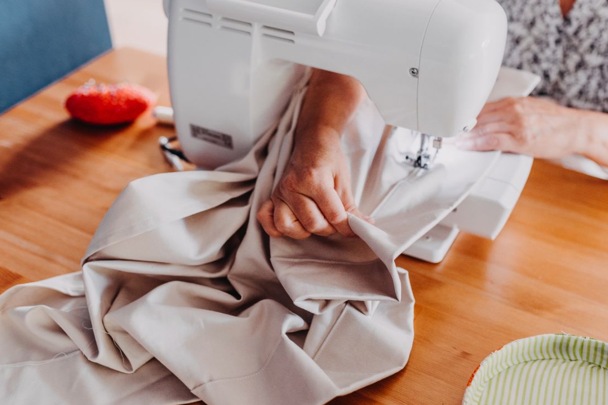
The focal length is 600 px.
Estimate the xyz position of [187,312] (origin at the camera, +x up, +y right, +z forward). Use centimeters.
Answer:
(-14, -15, 77)

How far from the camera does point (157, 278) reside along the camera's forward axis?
84cm

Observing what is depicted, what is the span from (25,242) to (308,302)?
0.48 metres

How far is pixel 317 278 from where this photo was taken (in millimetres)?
782

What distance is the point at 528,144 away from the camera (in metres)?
0.98

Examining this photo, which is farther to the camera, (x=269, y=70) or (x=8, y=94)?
(x=8, y=94)

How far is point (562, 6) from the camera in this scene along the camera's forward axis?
1258 millimetres

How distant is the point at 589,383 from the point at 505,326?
0.14 m

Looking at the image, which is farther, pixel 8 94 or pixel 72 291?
pixel 8 94

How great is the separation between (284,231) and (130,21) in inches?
108

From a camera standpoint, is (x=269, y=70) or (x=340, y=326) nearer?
(x=340, y=326)

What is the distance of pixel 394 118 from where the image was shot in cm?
83

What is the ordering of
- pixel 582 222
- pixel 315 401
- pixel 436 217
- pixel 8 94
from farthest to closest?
pixel 8 94
pixel 582 222
pixel 436 217
pixel 315 401

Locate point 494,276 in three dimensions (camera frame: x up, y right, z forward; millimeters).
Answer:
(-110, 284, 892)

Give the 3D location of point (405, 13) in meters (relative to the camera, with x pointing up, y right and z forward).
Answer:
(0.24, 0.13, 0.75)

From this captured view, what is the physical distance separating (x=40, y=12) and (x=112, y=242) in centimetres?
79

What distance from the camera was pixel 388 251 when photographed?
2.46 feet

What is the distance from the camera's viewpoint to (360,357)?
0.75 meters

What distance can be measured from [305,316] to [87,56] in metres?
0.99

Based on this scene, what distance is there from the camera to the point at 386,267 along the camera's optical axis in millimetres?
781

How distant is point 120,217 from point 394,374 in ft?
1.33

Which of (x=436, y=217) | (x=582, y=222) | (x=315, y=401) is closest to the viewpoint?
(x=315, y=401)

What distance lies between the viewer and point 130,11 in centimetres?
332
